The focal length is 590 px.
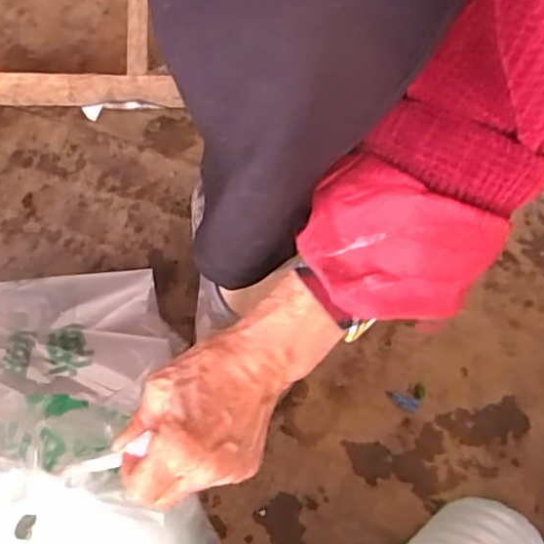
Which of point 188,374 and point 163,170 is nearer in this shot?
point 188,374

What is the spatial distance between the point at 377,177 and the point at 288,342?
91mm

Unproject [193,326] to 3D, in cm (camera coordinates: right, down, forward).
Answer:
(-6.8, 4.6, 49.1)

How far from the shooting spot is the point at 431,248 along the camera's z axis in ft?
0.972

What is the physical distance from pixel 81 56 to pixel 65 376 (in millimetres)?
361

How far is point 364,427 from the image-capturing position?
0.473 metres

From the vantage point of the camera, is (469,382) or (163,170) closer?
(469,382)

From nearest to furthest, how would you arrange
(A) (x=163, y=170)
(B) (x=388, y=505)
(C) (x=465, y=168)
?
(C) (x=465, y=168), (B) (x=388, y=505), (A) (x=163, y=170)

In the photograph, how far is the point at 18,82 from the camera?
56.3 centimetres

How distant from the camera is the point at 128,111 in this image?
0.602m

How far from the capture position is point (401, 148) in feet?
0.989

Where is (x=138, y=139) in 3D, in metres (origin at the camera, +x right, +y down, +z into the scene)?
(-0.133, -0.127, 0.581)

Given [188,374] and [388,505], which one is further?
[388,505]

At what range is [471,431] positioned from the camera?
49.0 cm

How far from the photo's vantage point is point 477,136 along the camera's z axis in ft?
0.945

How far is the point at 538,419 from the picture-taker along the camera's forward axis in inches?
19.88

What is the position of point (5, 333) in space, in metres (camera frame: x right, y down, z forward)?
(-0.208, 0.047, 0.428)

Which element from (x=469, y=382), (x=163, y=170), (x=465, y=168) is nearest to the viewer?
(x=465, y=168)

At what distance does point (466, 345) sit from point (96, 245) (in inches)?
12.70

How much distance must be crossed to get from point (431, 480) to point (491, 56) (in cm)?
30.7

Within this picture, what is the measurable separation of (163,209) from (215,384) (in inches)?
10.70

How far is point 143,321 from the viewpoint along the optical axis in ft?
1.592

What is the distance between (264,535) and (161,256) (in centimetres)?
24.5
